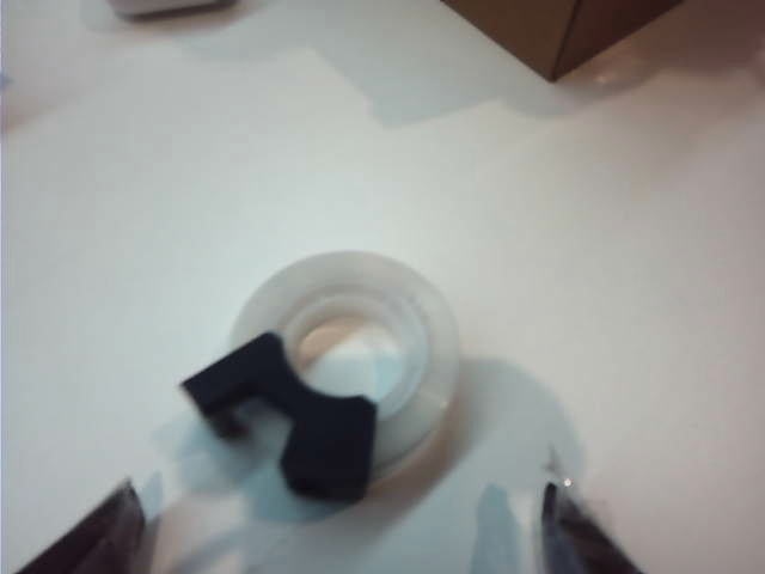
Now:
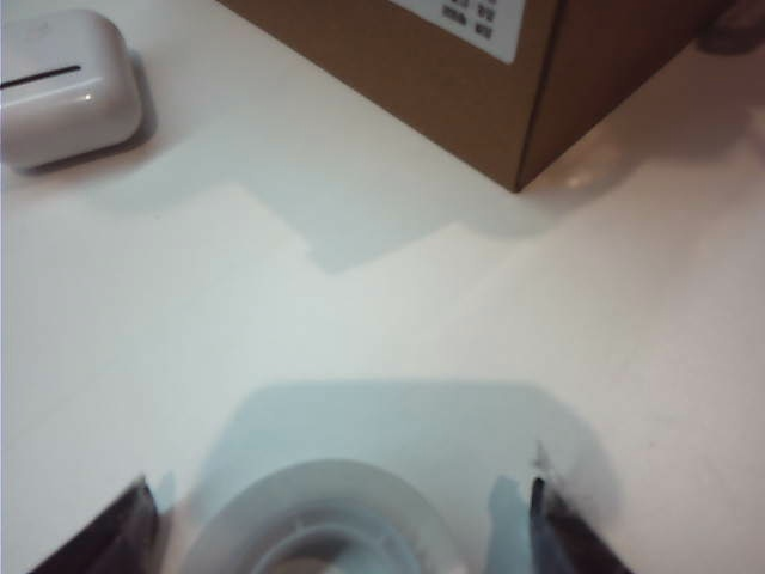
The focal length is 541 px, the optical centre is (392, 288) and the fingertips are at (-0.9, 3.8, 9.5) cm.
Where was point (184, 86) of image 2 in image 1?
out of view
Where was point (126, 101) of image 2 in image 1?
out of view
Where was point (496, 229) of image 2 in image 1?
[530, 111]
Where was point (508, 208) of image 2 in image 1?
[543, 94]
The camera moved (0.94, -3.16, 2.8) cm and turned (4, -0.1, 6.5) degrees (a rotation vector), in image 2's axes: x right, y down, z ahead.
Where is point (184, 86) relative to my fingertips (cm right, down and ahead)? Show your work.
Same point in image 1: out of view, so can't triangulate
Depth by eye ≈ 17.1 cm
Right of the camera = (x - centre x) * depth / focal length = (184 - 392) * 17.1 / 541 = -6.6 cm
Down from the camera = (y - centre y) * depth / focal length = (86 - 288) * 17.1 / 541 = -6.4 cm
From the fingertips = (right, down, depth) - fingertips = (-6.6, -6.4, 17.1) - (-0.9, 3.8, 9.5) = (-5.7, -10.2, 7.6) cm
If I closed now, would that point be between the fingertips? no
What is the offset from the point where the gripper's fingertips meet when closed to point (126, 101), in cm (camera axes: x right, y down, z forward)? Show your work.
Same point in image 1: out of view, so can't triangulate
Depth by eye ≈ 15.1 cm
Right of the camera = (x - centre x) * depth / focal length = (126 - 392) * 15.1 / 541 = -7.4 cm
Down from the camera = (y - centre y) * depth / focal length = (101 - 288) * 15.1 / 541 = -5.2 cm
From the fingertips = (right, down, depth) - fingertips = (-7.4, -5.2, 15.1) - (-0.9, 3.8, 9.5) = (-6.5, -9.0, 5.6) cm
If I closed now, would that point be between the fingertips? no
